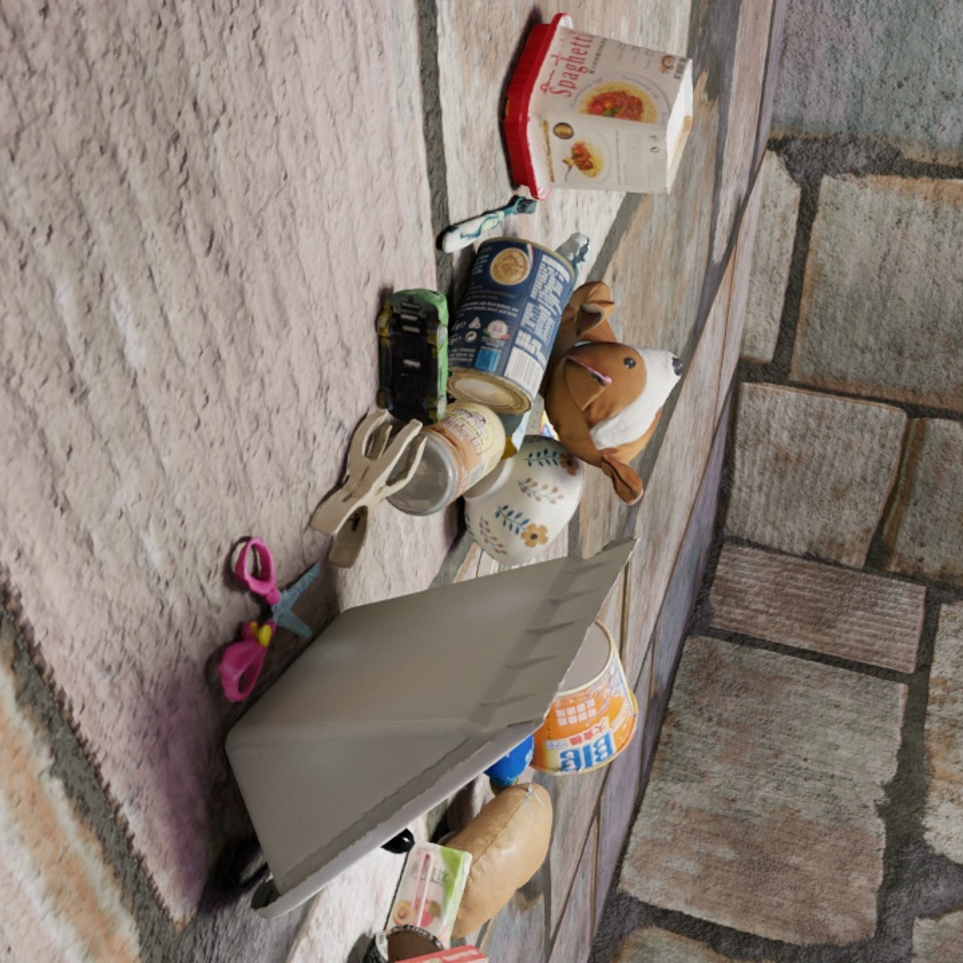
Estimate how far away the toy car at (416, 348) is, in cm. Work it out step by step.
Edges: (410, 289), (410, 420)
True size: about 8.3 cm
Apparent size = 420 - 289 = 131 px
Focal length: about 1230 px
Distance from the camera = focal length * true size / apparent size = 1230 * 8.3 / 131 = 77.9 cm
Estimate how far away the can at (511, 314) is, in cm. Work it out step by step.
Edges: (534, 243), (479, 404)
True size: about 12.5 cm
Apparent size = sqrt((534 - 479)^2 + (404 - 243)^2) = 170 px
Distance from the camera = focal length * true size / apparent size = 1230 * 12.5 / 170 = 90.4 cm
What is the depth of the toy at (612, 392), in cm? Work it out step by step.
Edges: (586, 282), (634, 503)
True size: about 18.5 cm
Apparent size = sqrt((634 - 586)^2 + (503 - 282)^2) = 226 px
Distance from the camera = focal length * true size / apparent size = 1230 * 18.5 / 226 = 100.7 cm
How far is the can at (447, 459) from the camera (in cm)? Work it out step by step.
Edges: (393, 507), (497, 414)
True size: about 9.6 cm
Apparent size = sqrt((497 - 393)^2 + (507 - 414)^2) = 140 px
Distance from the camera = focal length * true size / apparent size = 1230 * 9.6 / 140 = 84.3 cm
